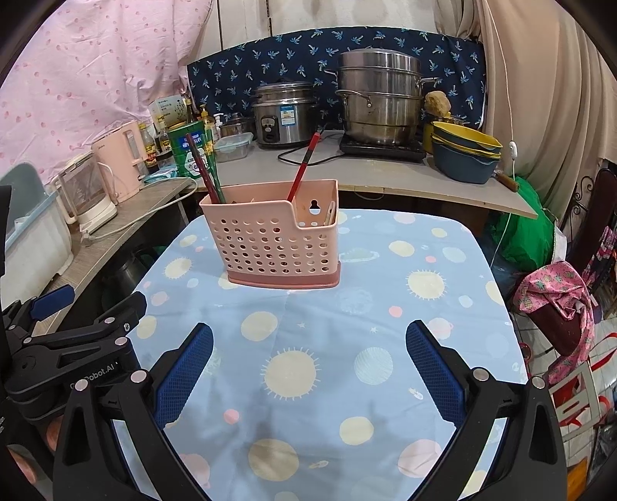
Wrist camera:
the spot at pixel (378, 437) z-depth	7.5 inches
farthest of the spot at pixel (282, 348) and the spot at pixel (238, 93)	the spot at pixel (238, 93)
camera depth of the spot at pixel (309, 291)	14.0 inches
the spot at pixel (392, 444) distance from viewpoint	7.1 inches
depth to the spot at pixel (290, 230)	11.8 inches
